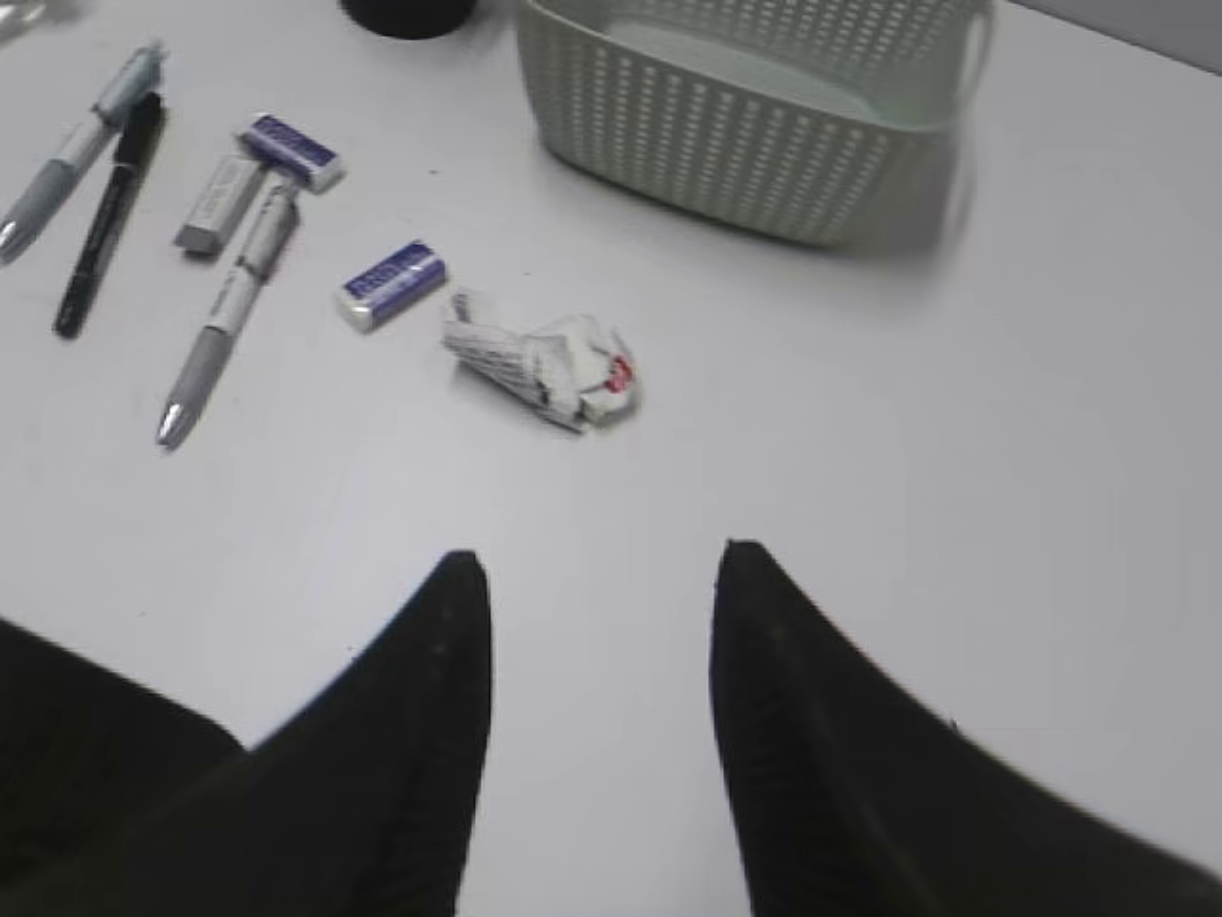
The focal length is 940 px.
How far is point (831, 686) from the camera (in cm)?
8.5
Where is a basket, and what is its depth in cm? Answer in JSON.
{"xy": [764, 134], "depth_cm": 40.0}
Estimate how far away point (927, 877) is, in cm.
5.8
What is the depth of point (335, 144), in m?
0.462
